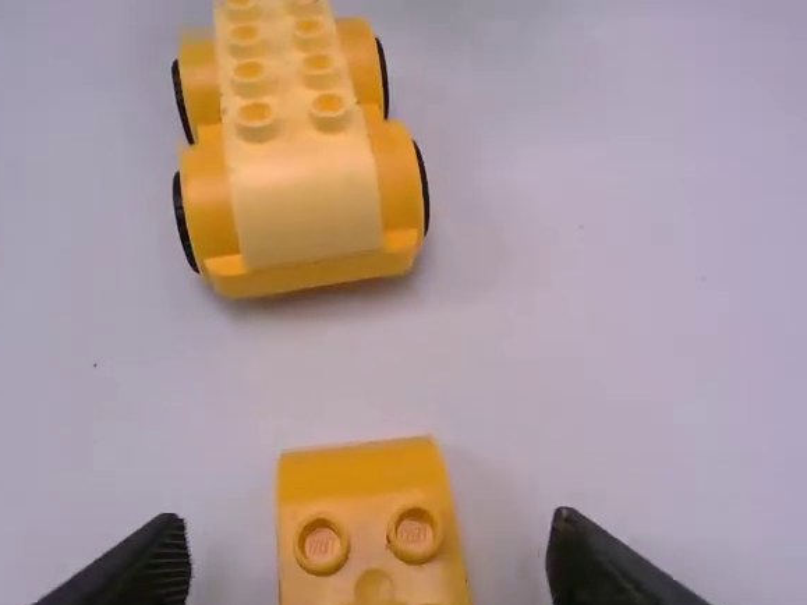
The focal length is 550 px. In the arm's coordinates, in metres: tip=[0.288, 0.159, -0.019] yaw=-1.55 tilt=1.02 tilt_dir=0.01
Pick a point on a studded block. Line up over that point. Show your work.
Studded block: at (375, 551)
Going straight down, the gripper lands at: (366, 541)
Error right in the image ~ 0.002 m
Error up in the image ~ -0.003 m
Image right, in the arm's axes = (cos(yaw), sin(yaw)) = (cos(-1.55), sin(-1.55)) = (0.021, -1.000)
Image up, in the arm's axes = (-sin(yaw), cos(yaw)) = (1.000, 0.021)
Move = error right * image right + error up * image up = 0.002 * (0.021, -1.000) + (-0.003) * (1.000, 0.021) = (-0.003, -0.002) m
New position = tip + move = (0.288, 0.159) + (-0.003, -0.002) = (0.285, 0.157) m
Length of the move = sqrt((-0.003)**2 + (-0.002)**2) = 0.004 m
Already lined up (within 0.02 m)? 0.004 < 0.02, so yes
